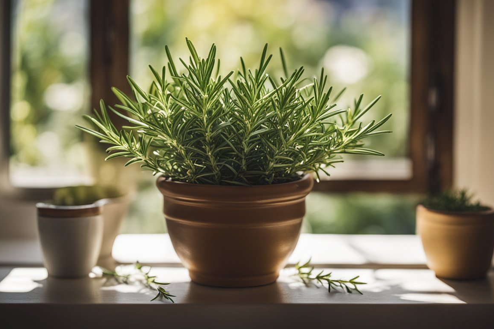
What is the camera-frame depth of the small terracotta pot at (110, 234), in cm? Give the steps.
Opposite edges: (119, 197), (102, 267)
Real span across the line of sight ≈ 12.4 cm
Span in pixels = √((119 − 102)² + (267 − 197)²) = 72 px
Focal length ≈ 470 px
Depth = focal length × real span ÷ span in pixels = 470 × 12.4 ÷ 72 = 80.9 cm
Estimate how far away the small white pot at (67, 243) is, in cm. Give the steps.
Opposite edges: (71, 205), (71, 278)
Real span across the line of sight ≈ 10.8 cm
Span in pixels = 278 − 205 = 73 px
Depth = focal length × real span ÷ span in pixels = 470 × 10.8 ÷ 73 = 69.5 cm
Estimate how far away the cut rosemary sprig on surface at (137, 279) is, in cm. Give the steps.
Opposite edges: (102, 267), (172, 302)
Real span across the line of sight ≈ 12.1 cm
Span in pixels = √((172 − 102)² + (302 − 267)²) = 78 px
Depth = focal length × real span ÷ span in pixels = 470 × 12.1 ÷ 78 = 72.9 cm
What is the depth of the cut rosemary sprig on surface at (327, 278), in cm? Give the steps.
Opposite edges: (293, 267), (362, 292)
Real span across the line of sight ≈ 11.0 cm
Span in pixels = √((362 − 293)² + (292 − 267)²) = 73 px
Depth = focal length × real span ÷ span in pixels = 470 × 11.0 ÷ 73 = 70.8 cm
